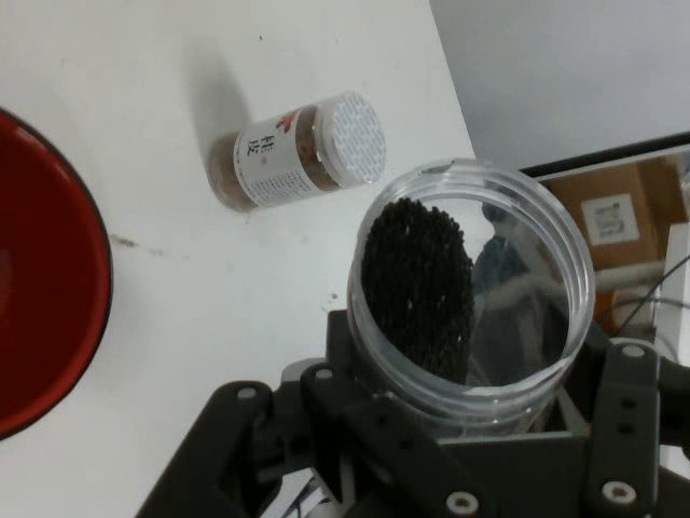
<question>The spot at (612, 468) and the spot at (45, 69): which is further from the camera?</question>
<answer>The spot at (45, 69).</answer>
<question>What is the depth value of the spot at (146, 356)?</question>
<answer>16.5 inches.</answer>
<question>Is the distance from the camera to the spot at (251, 247) smaller than the distance from the camera to the spot at (472, 76)? (Y/N)</question>
<answer>Y.</answer>
<question>Looking at this photo, what's the depth of the spot at (32, 67)?</question>
<answer>15.0 inches.</answer>
